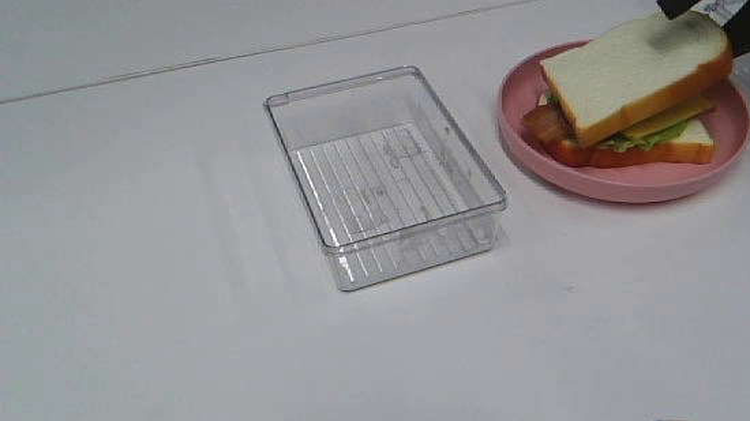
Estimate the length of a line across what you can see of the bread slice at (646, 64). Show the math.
True size ~ 13.4 cm
Edge pixels: (560, 106), (721, 28)
Size in the image = sqrt((721 - 560)**2 + (106 - 28)**2) = 179 px
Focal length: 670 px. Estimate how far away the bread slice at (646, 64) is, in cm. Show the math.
Depth = focal length * true size / size in the image = 670 * 13.4 / 179 = 50.2 cm
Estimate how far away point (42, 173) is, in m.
0.56
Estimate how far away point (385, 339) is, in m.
0.45
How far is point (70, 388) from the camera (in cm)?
42.2
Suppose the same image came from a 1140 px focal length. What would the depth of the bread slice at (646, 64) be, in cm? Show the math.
Depth = focal length * true size / size in the image = 1140 * 13.4 / 179 = 85.3 cm
